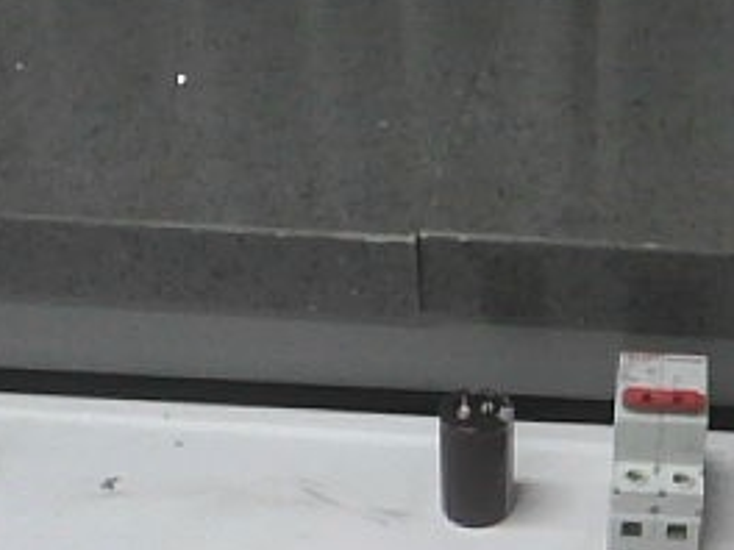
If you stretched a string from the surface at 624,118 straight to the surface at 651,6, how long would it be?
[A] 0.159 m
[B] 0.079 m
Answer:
A
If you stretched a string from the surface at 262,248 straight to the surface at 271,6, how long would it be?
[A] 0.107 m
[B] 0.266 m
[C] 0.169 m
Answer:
B
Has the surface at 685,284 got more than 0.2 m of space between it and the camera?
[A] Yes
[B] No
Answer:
A
